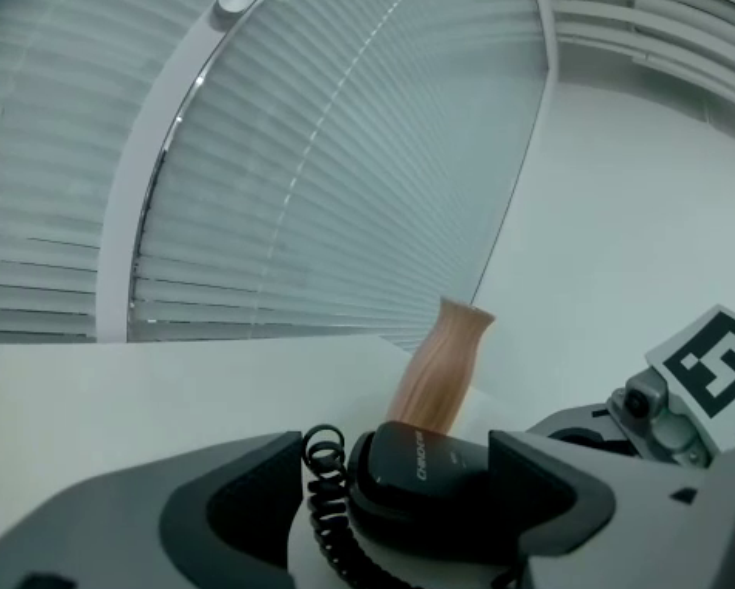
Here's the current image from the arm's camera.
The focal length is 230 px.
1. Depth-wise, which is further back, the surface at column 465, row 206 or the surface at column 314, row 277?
The surface at column 465, row 206 is more distant.
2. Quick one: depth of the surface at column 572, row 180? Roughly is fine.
Around 78 cm.
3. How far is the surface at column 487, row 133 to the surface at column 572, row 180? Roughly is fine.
~61 cm
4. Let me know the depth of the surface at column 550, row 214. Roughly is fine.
Roughly 81 cm.
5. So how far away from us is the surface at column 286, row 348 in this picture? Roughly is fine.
It's 30 cm away.
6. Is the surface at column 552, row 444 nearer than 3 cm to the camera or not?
nope
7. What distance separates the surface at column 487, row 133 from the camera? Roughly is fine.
I'd say 56 cm.
